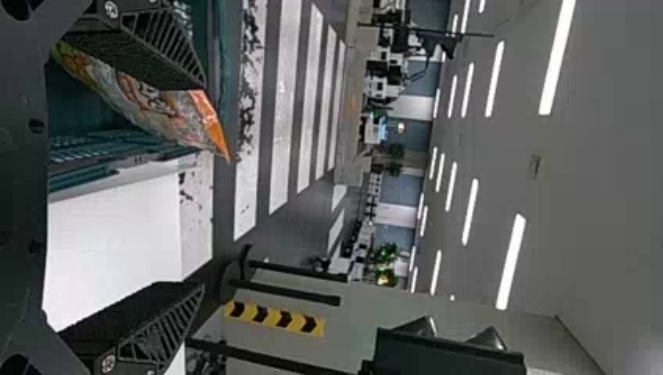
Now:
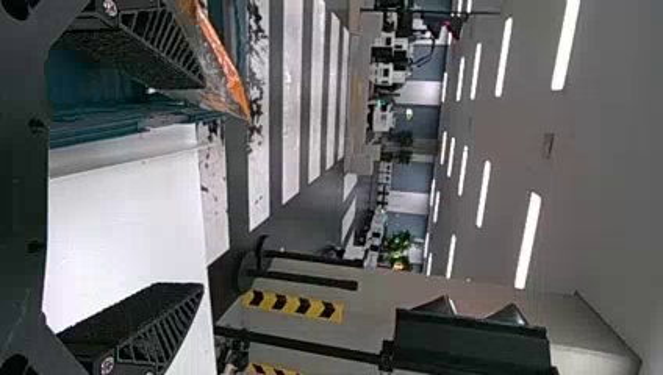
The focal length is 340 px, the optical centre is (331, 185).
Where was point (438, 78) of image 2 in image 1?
[431, 94]
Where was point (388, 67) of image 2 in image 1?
[382, 81]
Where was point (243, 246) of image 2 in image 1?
[226, 255]
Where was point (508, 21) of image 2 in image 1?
[501, 44]
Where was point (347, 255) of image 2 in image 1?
[333, 266]
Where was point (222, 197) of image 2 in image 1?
[207, 206]
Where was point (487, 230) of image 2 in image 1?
[472, 248]
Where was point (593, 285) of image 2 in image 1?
[572, 309]
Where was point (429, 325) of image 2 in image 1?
[409, 347]
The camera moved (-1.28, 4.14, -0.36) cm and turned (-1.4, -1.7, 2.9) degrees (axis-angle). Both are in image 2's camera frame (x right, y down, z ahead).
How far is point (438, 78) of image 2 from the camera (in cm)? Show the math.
Match in image 1: (431, 94)
Lens distortion: small
Without the rotation = (431, 94) rotated by (1.4, 1.7, -2.9) degrees = (438, 79)
Parallax in y = 79 - 78 = 1 px, too small to triangulate
Depth ≈ 1423.9 cm
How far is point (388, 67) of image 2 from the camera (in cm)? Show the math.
Match in image 1: (382, 81)
Lens distortion: small
Without the rotation = (382, 81) rotated by (1.4, 1.7, -2.9) degrees = (387, 69)
Parallax in y = 69 - 67 = 2 px, too small to triangulate
Depth ≈ 870.1 cm
